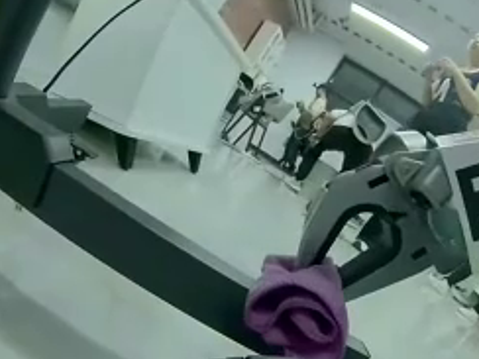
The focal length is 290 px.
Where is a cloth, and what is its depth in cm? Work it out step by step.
Location: (301, 312)
Opposite edges: (244, 304), (345, 315)
Size in pixels = sqrt((345 - 244)^2 + (315 - 304)^2) = 102 px
Actual size ≈ 7.2 cm
Distance = focal length * actual size / size in pixels = 290 * 7.2 / 102 = 20.5 cm
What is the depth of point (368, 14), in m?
3.458
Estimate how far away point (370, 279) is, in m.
0.224
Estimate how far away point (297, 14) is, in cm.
460.2
